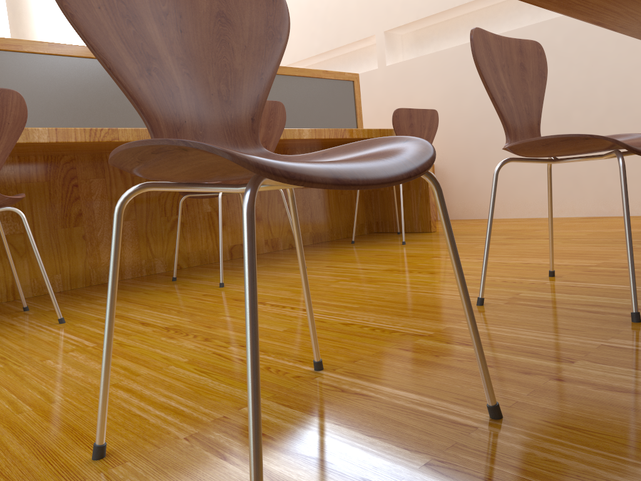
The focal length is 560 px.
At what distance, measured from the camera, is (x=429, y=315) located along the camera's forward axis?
1.35 m

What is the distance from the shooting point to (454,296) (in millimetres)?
1532

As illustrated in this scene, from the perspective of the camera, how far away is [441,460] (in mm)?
661

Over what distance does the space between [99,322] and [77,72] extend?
127 cm

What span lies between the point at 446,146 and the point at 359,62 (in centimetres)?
129

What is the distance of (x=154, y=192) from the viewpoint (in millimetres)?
2565

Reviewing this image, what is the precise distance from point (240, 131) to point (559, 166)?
3.06m

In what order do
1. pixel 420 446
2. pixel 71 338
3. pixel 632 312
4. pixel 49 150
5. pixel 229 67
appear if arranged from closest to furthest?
pixel 420 446 → pixel 229 67 → pixel 632 312 → pixel 71 338 → pixel 49 150

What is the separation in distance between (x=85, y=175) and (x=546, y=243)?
1994 mm

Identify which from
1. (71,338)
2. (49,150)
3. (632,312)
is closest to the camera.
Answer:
(632,312)

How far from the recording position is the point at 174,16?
2.66 ft

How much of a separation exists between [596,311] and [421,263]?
93cm

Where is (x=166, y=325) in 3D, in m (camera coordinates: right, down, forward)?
(-0.42, 0.23, 1.50)

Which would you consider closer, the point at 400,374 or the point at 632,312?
the point at 400,374

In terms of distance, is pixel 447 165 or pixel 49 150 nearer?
pixel 49 150

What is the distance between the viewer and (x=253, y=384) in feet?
1.64

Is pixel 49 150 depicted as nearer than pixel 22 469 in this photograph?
No

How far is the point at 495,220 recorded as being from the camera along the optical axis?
3.71m

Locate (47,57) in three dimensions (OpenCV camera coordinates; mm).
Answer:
(-1123, -752, 2287)

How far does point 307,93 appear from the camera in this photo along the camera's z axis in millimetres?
3261

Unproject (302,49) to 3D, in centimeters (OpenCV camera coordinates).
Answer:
(-16, -171, 497)

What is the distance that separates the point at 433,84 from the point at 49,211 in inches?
110

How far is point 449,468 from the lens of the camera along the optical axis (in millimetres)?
641
